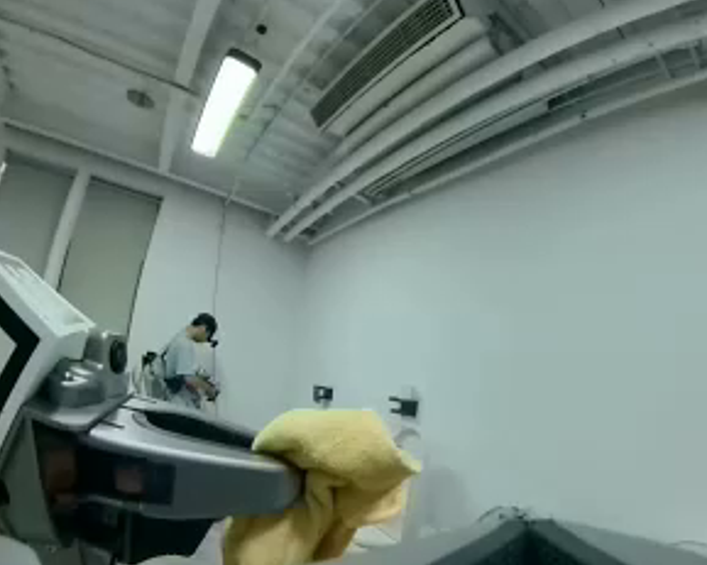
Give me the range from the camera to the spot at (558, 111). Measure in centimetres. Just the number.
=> 153.4
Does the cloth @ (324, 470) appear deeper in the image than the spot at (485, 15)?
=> No.
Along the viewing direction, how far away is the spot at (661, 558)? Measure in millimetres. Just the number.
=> 48
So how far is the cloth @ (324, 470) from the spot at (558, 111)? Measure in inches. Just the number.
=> 74.4
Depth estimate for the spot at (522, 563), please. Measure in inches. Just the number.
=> 3.0
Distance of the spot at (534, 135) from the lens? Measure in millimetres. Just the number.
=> 1594
